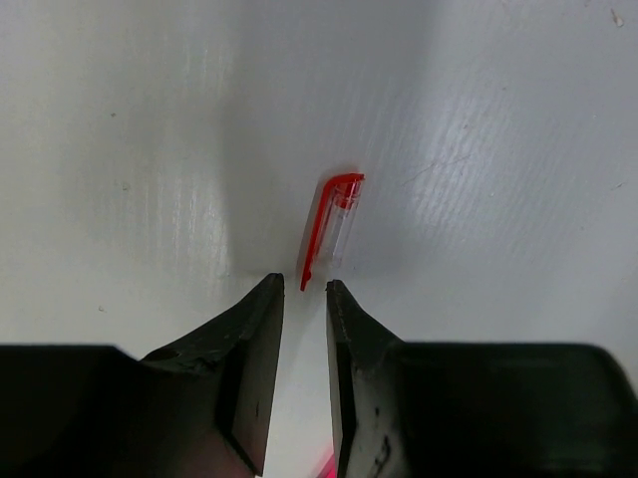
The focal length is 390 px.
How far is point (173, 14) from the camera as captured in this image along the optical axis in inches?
4.51

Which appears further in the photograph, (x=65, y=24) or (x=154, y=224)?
(x=154, y=224)

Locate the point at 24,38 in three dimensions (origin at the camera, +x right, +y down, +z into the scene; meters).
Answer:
(-0.088, -0.061, 0.115)

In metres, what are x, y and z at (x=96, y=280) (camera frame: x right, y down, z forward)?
(-0.088, 0.015, 0.153)

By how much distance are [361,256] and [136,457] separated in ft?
0.386

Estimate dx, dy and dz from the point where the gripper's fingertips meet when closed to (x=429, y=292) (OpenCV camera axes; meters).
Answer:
(0.052, 0.004, 0.014)

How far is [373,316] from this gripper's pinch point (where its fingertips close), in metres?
0.037

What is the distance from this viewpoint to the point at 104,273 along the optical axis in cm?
15.2

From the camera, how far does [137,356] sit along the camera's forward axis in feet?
0.559

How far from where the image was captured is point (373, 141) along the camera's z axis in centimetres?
13.4

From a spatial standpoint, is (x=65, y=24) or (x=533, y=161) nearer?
(x=65, y=24)

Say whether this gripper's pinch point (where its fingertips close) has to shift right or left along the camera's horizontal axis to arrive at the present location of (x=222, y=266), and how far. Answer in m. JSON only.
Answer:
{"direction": "left", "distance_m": 0.032}

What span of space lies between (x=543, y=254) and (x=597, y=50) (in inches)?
2.95

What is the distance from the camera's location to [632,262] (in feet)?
0.534

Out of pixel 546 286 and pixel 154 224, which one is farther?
pixel 546 286

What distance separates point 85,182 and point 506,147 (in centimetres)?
14.9

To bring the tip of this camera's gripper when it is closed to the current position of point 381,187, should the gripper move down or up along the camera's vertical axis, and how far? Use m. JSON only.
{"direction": "up", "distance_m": 0.036}

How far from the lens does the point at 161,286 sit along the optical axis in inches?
6.13

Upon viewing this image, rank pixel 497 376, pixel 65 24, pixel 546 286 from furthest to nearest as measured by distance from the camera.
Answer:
pixel 546 286 → pixel 65 24 → pixel 497 376

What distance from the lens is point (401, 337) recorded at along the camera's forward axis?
0.174m

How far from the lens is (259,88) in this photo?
125mm

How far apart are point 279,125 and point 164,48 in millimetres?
41

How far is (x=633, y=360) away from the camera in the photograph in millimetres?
189

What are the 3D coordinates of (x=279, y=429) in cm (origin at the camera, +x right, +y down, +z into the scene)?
(-2.0, 9.4, 19.6)

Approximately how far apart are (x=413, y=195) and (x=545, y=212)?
0.054m

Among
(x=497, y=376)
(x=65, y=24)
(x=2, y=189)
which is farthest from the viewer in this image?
(x=2, y=189)

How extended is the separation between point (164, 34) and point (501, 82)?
0.108 metres
